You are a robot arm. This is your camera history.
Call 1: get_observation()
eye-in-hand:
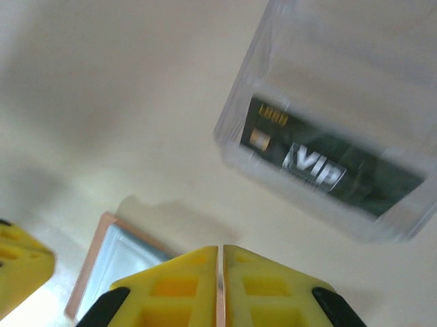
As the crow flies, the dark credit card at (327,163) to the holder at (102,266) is 7 inches.
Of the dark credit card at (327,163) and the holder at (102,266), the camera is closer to the dark credit card.
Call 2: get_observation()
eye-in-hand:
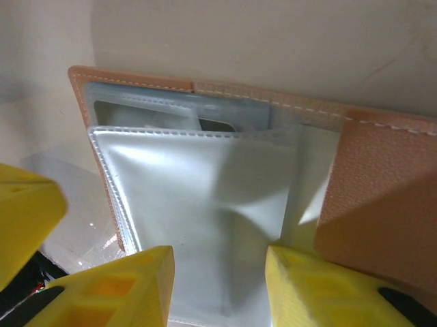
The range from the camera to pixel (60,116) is 6 inches.
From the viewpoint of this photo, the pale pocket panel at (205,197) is 4 inches away.
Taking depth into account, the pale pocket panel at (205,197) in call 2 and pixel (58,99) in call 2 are 4 inches apart.
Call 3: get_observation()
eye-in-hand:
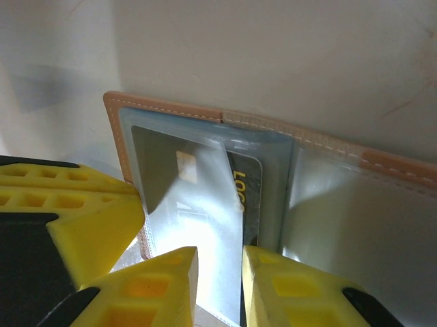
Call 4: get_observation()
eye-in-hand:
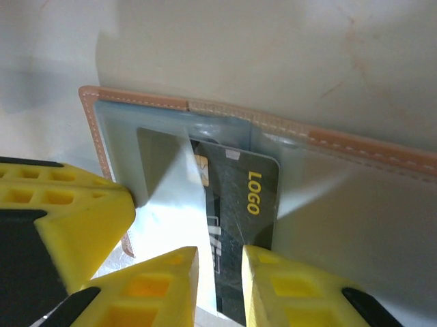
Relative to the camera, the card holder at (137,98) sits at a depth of 4 inches.
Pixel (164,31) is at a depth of 3 inches.
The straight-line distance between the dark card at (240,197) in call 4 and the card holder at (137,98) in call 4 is 2 inches.
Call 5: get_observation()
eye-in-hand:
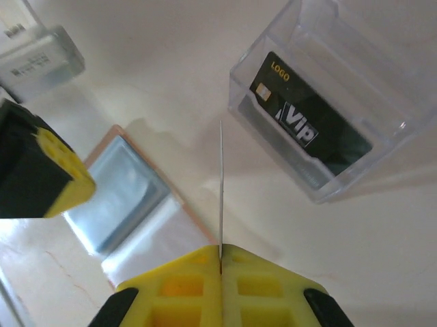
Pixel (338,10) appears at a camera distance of 8 inches.
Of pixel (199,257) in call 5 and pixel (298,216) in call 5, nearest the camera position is pixel (199,257) in call 5.
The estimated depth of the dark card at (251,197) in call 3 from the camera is 3 inches.
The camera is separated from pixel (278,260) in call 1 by 7 inches.
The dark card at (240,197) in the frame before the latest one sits 3 inches from the camera.
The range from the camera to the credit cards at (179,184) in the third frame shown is 4 inches.
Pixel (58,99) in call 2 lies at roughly 5 inches from the camera.
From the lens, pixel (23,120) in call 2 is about 7 inches away.
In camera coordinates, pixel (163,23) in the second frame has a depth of 3 inches.
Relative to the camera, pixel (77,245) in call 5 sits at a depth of 10 inches.
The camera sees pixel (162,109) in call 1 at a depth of 8 inches.
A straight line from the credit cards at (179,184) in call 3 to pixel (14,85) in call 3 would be 7 inches long.
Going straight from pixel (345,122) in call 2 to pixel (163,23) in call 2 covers 2 inches.
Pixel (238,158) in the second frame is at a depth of 3 inches.
